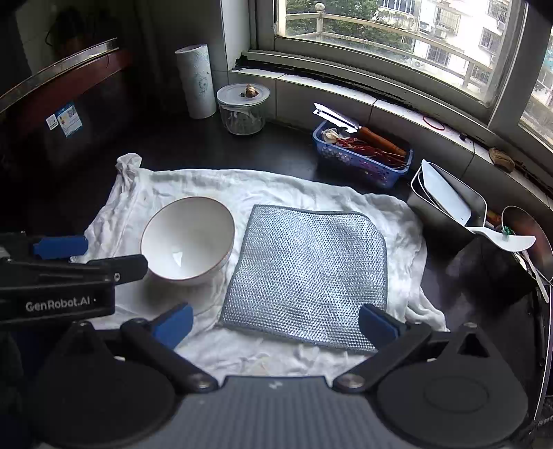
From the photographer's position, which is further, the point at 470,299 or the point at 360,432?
the point at 470,299

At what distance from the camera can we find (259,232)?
1.168 feet

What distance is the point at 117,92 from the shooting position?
0.43 m

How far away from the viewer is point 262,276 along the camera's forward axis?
31.5 cm

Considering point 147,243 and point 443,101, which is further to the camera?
point 443,101

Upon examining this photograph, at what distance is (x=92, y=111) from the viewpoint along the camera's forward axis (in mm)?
389

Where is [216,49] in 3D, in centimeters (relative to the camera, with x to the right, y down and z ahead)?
(-13.2, -43.3, 44.2)

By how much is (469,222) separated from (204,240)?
413 millimetres

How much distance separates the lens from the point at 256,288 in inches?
12.01

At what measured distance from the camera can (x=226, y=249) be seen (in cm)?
28.9

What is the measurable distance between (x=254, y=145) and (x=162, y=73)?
1.178 ft

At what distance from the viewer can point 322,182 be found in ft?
1.37

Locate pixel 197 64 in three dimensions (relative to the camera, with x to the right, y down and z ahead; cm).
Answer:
(-16.5, -38.2, 43.4)

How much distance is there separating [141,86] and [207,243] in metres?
0.51

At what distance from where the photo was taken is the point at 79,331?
66 millimetres

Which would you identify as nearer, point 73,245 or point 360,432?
point 360,432

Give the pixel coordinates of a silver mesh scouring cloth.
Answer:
[308,273]

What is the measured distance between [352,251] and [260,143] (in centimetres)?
29.1
